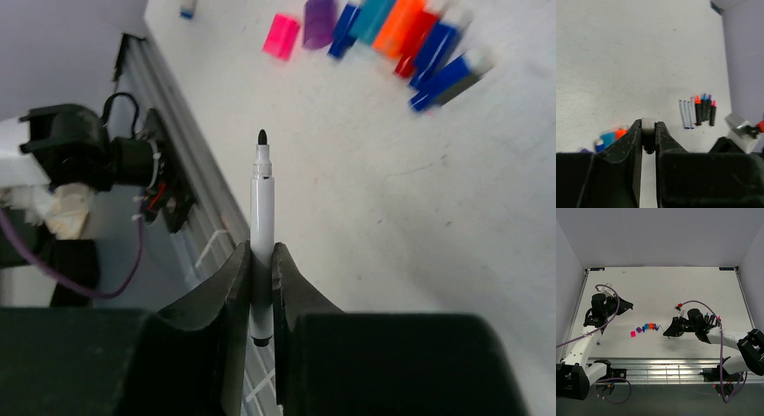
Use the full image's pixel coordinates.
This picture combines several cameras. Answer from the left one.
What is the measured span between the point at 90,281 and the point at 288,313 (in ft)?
2.455

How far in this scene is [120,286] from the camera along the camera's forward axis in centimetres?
62.4

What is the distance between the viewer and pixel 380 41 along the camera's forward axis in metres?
0.189

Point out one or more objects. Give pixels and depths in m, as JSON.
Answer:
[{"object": "thin white pen", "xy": [261, 216], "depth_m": 0.123}]

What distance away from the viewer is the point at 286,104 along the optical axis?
0.278 meters

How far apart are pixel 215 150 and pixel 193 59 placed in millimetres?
134

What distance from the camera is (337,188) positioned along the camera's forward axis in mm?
235

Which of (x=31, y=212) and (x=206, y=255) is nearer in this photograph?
(x=206, y=255)

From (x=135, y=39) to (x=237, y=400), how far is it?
68.0 centimetres

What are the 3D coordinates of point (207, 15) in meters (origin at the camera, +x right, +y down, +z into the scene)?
(-0.081, -0.227, 0.388)

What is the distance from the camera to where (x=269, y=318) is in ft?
0.434

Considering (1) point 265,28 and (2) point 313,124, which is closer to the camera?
(2) point 313,124

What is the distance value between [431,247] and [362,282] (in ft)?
0.168

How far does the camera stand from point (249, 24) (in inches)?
12.70

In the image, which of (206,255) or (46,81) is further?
(46,81)

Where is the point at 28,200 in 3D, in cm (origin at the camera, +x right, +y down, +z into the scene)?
(-90.4, -4.5, 122.0)

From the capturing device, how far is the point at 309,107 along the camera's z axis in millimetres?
259

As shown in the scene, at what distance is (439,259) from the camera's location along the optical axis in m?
0.180
